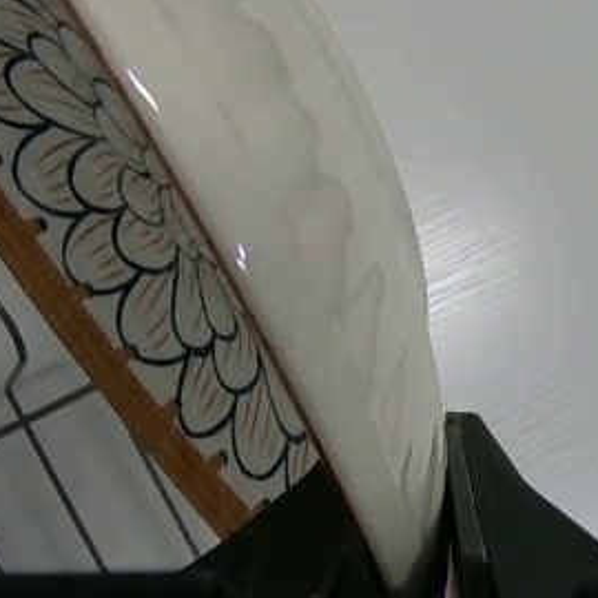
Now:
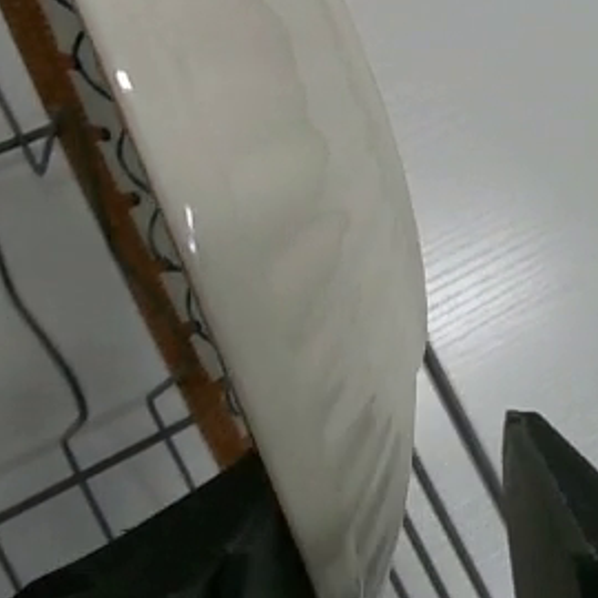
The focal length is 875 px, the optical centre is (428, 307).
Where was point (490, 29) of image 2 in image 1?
[353, 31]
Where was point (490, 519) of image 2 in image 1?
hidden
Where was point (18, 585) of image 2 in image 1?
out of view
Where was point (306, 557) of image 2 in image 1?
on the gripper
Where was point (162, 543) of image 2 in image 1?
on the gripper
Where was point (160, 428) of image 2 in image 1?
[24, 415]
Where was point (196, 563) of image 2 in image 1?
on the gripper
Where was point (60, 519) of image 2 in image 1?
out of view
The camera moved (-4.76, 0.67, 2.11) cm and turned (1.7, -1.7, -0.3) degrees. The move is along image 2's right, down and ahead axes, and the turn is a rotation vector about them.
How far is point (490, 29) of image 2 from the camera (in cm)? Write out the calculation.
Same point in image 1: (353, 31)
Lens distortion: small
With the camera's turn undone = (353, 31) rotated by (-1.7, 1.7, 0.3) degrees = (381, 60)
Parallax in x = 381 − 490 = -109 px
Pixels from centre = 381 − 428 = -47 px
Depth = (focal length × move right − pixels from centre × move ahead) ÷ parallax = (875 × (-4.76) − (-47) × 2.11) ÷ (-109) = (-4165 − (-99.17)) ÷ (-109) = -4065.83 ÷ (-109) = 37.3 cm
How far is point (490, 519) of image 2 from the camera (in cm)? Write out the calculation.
Same point in image 1: hidden, so can't triangulate
Depth by eye ≈ 33.9 cm
